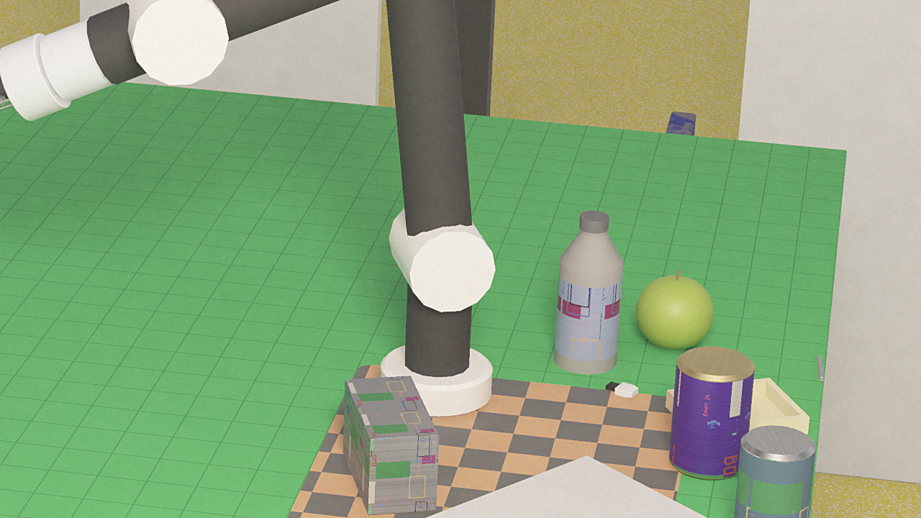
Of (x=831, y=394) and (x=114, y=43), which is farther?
(x=831, y=394)

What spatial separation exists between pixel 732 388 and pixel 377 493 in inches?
13.70

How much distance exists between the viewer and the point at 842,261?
426.8cm

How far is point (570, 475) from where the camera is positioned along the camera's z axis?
254.5 cm

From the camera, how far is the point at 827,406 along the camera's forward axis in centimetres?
436.5

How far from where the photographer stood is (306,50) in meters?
5.10

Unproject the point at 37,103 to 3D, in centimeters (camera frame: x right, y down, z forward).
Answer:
(-38.1, -14.0, 246.9)

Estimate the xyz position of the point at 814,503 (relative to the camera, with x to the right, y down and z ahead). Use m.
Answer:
(0.557, 0.385, 4.319)

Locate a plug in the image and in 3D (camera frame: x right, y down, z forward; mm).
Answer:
(622, 389), at (164, 132, 2766)

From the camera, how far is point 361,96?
5114 millimetres

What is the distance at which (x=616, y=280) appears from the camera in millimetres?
2785

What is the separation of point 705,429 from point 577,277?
26.6cm

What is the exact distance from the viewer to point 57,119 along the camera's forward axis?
344.5cm

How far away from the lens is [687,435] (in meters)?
2.59

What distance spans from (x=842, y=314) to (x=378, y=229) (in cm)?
134.8

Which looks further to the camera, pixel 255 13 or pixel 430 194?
pixel 430 194

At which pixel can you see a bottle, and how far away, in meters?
(588, 299), 2.781 meters

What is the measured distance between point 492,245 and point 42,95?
0.79 meters

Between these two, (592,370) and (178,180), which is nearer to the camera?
(592,370)
